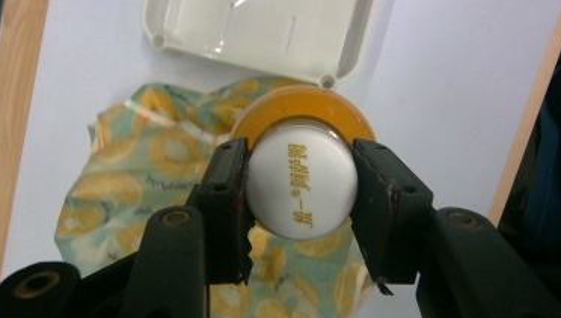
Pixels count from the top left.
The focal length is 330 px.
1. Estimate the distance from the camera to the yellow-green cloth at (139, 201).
roughly 26.7 centimetres
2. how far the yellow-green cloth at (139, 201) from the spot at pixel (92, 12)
roughly 22.2 centimetres
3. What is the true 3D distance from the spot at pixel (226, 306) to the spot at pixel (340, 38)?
roughly 26.4 centimetres
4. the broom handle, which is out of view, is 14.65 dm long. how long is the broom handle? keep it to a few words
14.65 dm
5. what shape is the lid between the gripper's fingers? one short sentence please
it looks round.
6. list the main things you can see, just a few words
capped bottle, patterned cloth, white tray, gripper
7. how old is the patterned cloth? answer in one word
unknown
